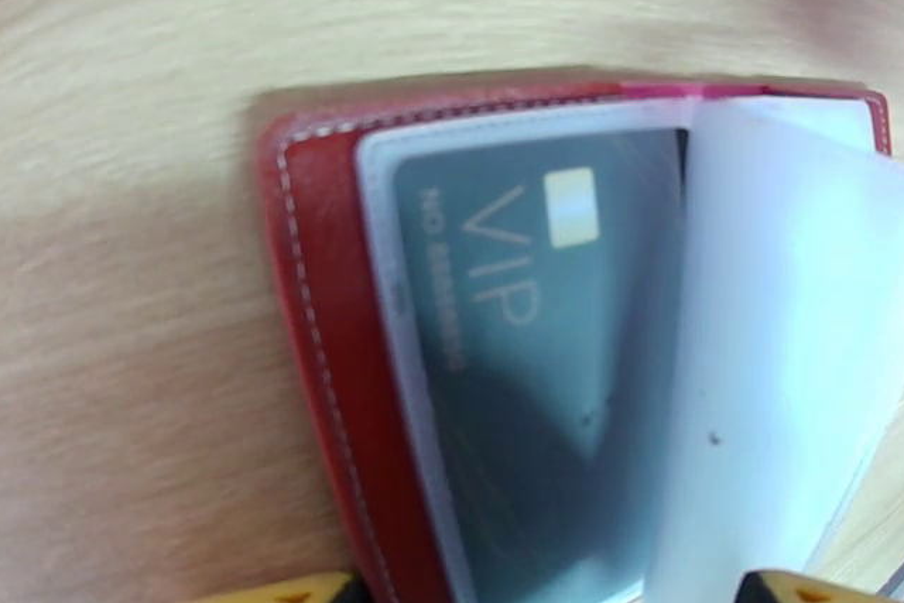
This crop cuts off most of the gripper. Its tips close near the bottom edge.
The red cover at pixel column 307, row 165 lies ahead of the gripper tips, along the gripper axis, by 0.4 inches.
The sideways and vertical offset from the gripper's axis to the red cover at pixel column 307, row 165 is 1.2 inches to the left and 2.7 inches up.
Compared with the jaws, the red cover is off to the left.
